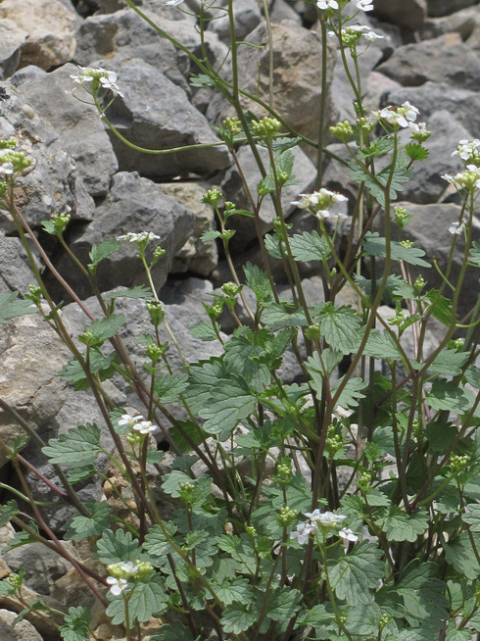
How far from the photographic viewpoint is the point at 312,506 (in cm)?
270

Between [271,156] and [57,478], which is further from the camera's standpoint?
[57,478]

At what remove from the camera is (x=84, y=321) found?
387 cm

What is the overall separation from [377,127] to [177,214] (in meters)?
1.86

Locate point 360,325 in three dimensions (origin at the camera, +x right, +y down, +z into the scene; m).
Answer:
(0.35, 0.02, 2.70)

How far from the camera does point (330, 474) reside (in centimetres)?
291

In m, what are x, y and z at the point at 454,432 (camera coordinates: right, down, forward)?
(0.67, 0.35, 2.96)

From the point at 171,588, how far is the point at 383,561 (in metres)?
0.66

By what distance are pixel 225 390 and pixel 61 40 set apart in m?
3.11

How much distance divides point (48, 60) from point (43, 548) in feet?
9.20

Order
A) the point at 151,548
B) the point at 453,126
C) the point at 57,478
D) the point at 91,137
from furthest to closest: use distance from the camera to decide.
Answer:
1. the point at 453,126
2. the point at 91,137
3. the point at 57,478
4. the point at 151,548

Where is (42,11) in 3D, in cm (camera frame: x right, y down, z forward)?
(-109, -171, 532)

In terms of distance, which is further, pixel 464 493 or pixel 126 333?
pixel 126 333

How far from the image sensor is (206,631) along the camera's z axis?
3095 millimetres

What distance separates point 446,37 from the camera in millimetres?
7077

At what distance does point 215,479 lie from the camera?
3.17m

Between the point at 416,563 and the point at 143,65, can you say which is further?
the point at 143,65

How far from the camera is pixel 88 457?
112 inches

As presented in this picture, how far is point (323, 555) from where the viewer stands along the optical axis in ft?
7.74

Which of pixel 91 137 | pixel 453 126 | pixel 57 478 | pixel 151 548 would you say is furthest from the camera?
pixel 453 126

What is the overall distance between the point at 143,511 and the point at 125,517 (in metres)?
0.38

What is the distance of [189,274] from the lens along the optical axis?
457 centimetres

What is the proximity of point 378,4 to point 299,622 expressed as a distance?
5.43 meters
